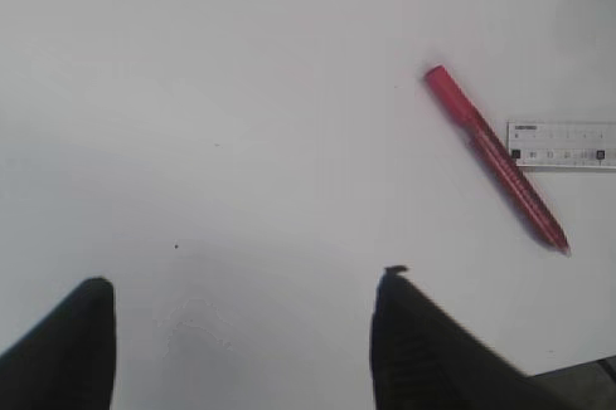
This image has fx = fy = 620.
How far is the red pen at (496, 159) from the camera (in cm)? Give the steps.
Real span ~ 13.0 cm
Edges: (432, 71), (565, 253)
Span in pixels = sqrt((565 - 432)**2 + (253 - 71)**2) = 225 px
Distance from the camera = focal length * real span / span in pixels = 620 * 13.0 / 225 = 35.8 cm
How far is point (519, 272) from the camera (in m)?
0.360
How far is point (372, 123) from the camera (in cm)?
34.3
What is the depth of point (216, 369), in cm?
33.0
